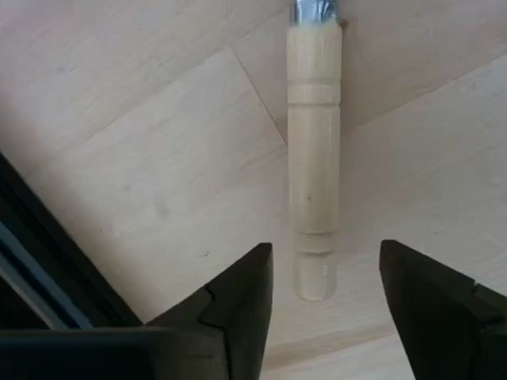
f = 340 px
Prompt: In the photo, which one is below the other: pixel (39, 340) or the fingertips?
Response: pixel (39, 340)

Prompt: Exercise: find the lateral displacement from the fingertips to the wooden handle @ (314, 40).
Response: left by 0.4 cm

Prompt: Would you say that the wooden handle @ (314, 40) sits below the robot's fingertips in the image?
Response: no

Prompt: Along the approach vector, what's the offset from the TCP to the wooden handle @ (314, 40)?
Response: 1.6 cm

